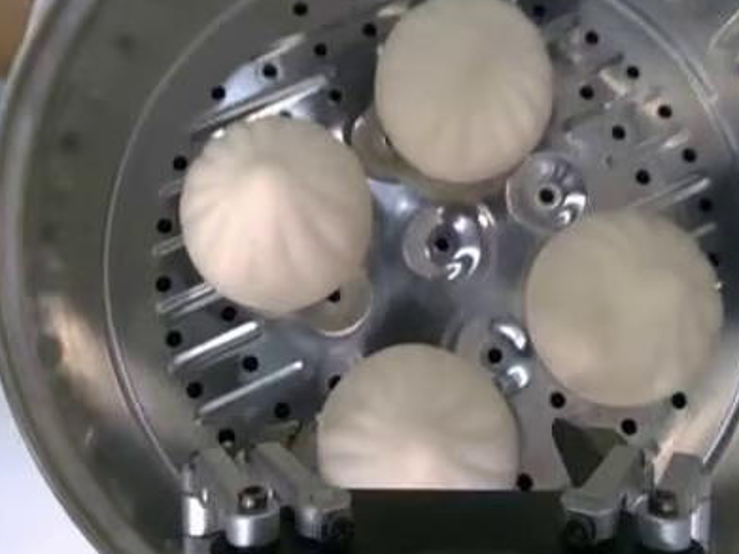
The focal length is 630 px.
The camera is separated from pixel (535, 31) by 246 millimeters.
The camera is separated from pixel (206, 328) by 262 millimeters.
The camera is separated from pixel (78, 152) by 242 millimeters.
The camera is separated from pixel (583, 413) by 256 millimeters.
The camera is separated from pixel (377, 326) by 261 millimeters.
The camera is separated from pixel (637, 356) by 216 millimeters.
